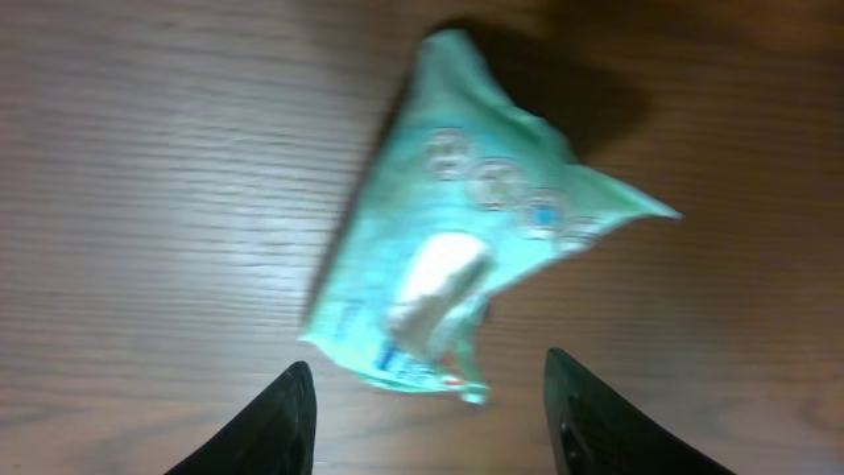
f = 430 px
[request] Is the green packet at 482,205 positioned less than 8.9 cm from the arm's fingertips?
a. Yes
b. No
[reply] a
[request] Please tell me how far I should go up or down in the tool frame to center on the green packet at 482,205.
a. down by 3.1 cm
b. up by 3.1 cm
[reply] b
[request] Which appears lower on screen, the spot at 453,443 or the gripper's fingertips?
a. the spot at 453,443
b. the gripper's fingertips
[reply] a
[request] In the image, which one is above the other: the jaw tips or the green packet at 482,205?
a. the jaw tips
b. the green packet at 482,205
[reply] b
